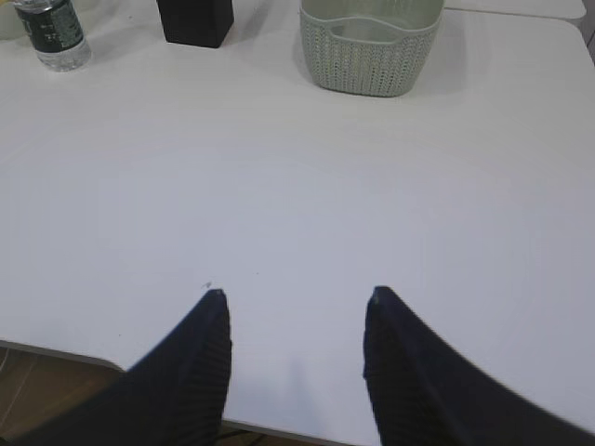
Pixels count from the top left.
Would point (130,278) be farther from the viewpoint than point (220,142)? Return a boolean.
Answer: False
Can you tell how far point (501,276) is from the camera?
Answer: 38.2 centimetres.
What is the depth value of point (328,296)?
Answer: 36.9 centimetres.
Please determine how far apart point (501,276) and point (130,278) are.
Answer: 30.8 centimetres.
